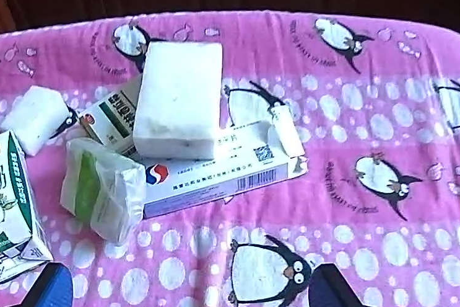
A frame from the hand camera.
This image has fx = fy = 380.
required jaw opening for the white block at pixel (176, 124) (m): 0.058
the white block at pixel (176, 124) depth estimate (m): 0.256
